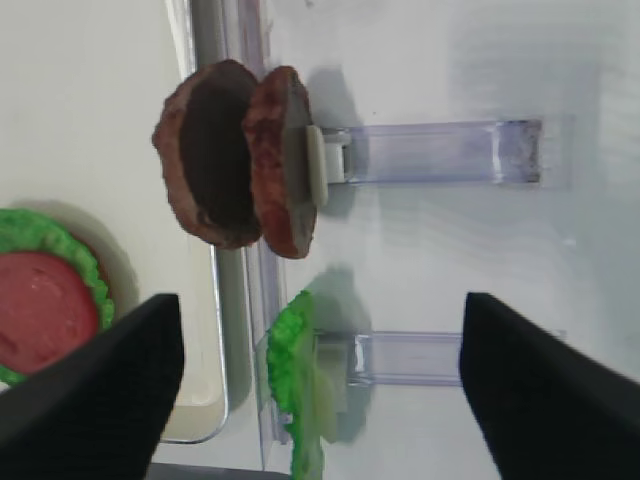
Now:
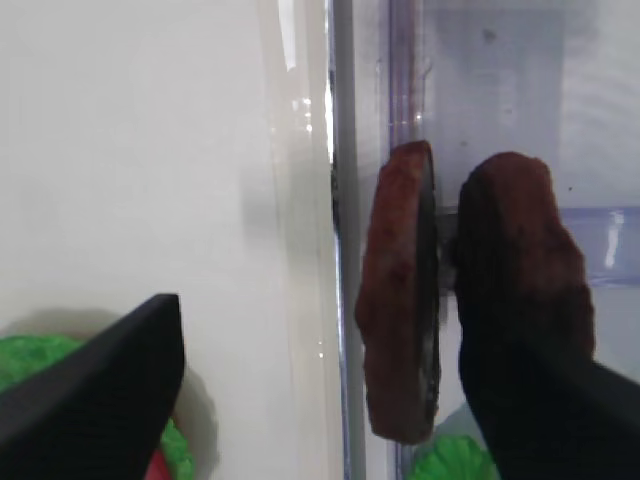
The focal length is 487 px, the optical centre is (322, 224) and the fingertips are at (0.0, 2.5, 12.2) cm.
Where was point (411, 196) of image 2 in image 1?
[196, 77]
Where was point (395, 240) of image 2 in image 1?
[177, 98]
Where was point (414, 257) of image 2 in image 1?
[185, 106]
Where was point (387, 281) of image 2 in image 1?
[167, 119]
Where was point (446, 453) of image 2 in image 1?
[296, 305]
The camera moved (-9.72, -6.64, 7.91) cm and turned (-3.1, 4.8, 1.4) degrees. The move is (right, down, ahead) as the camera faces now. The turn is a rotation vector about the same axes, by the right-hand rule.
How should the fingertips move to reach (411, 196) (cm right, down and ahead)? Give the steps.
Match in image 1: (196, 77)
Lens distortion: small
Corrected for the turn = (196, 77) rotated by (3.1, -4.8, -1.4) degrees = (145, 47)
Disparity in x = 145 − 411 = -266 px
Pixels from centre = 145 − 322 = -177 px
Depth = (focal length × move right − pixels from centre × move ahead) / disparity = (487 × (-9.72) − (-177) × 7.91) / (-266) = (-4733.64 − (-1400.07)) / (-266) = -3333.57 / (-266) = 12.5 cm
Right of the camera = (x − centre x) × depth / focal length = (411 − 322) × 12.5 / 487 = 2.3 cm
Down from the camera = (y − centre y) × depth / focal length = (196 − 224) × 12.5 / 487 = -0.7 cm
From the fingertips = (right, down, depth) − fingertips = (2.3, -0.7, 12.5) − (0.0, 2.5, 12.2) = (2.3, -3.2, 0.3) cm
If I closed now, would that point be between the fingertips? no
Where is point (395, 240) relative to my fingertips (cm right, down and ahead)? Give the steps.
Match in image 1: (177, 98)
Lens distortion: small
Corrected for the turn = (177, 98) rotated by (3.1, -4.8, -1.4) degrees = (125, 69)
Disparity in x = 125 − 395 = -270 px
Pixels from centre = 125 − 322 = -197 px
Depth = (focal length × move right − pixels from centre × move ahead) / disparity = (487 × (-9.72) − (-197) × 7.91) / (-270) = (-4733.64 − (-1558.27)) / (-270) = -3175.37 / (-270) = 11.8 cm
Right of the camera = (x − centre x) × depth / focal length = (395 − 322) × 11.8 / 487 = 1.8 cm
Down from the camera = (y − centre y) × depth / focal length = (240 − 224) × 11.8 / 487 = 0.4 cm
From the fingertips = (right, down, depth) − fingertips = (1.8, 0.4, 11.8) − (0.0, 2.5, 12.2) = (1.8, -2.1, -0.4) cm
If I closed now, would that point be between the fingertips? no
